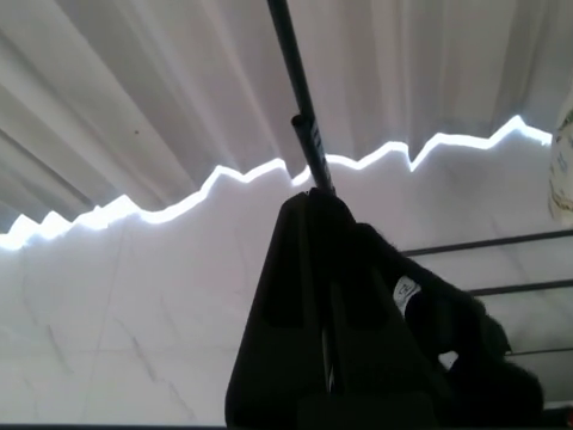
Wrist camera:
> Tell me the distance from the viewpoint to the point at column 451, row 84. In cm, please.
117.9
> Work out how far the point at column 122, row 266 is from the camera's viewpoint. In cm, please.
140.6
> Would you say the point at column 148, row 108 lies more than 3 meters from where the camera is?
no
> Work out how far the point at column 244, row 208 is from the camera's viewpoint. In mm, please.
1388
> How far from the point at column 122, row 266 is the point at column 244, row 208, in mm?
497
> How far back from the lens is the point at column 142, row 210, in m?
1.480
